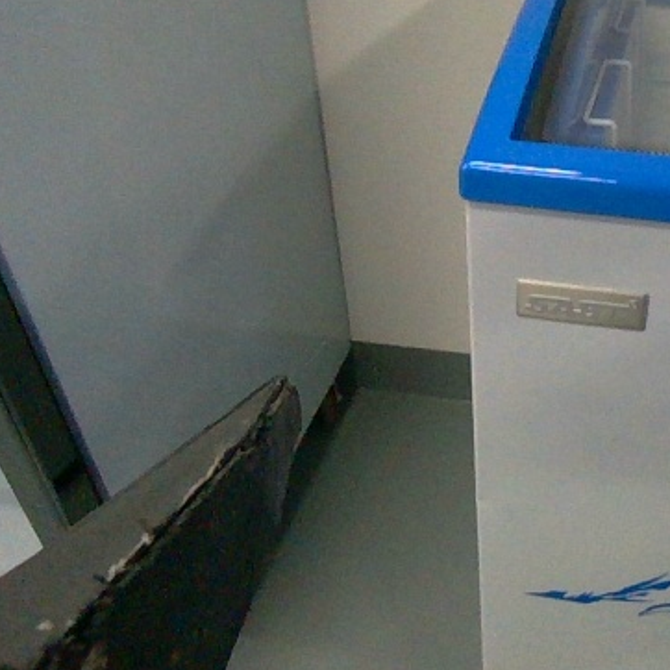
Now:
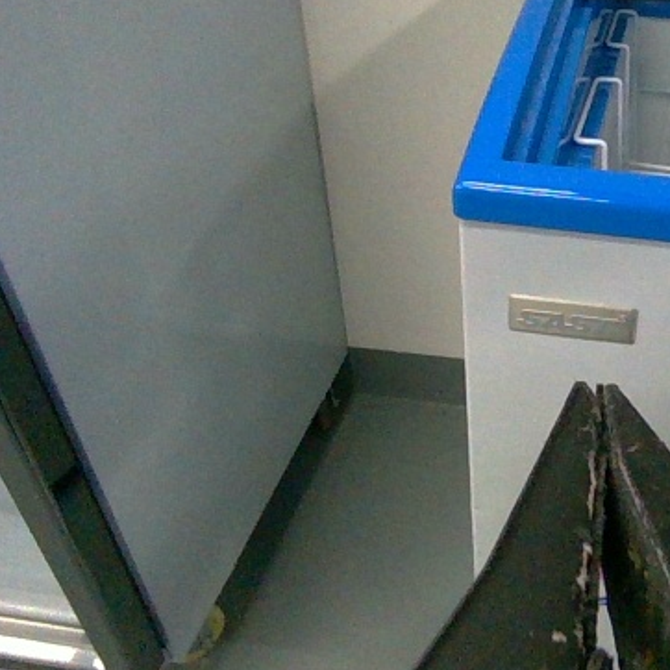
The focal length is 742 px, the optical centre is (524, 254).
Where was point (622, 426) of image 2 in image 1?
on the gripper
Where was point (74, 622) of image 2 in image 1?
hidden
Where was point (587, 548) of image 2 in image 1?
on the gripper
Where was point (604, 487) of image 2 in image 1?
on the gripper
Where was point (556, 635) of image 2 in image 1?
on the gripper
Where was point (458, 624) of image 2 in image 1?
on the gripper
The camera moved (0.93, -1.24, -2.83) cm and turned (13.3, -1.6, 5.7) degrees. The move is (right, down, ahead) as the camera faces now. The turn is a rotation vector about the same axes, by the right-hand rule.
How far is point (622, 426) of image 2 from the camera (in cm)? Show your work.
In image 1: it moves with the camera, so can't triangulate
Estimated depth ≈ 8.8 cm
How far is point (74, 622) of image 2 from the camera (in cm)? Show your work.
In image 1: hidden, so can't triangulate
Estimated depth ≈ 75.5 cm
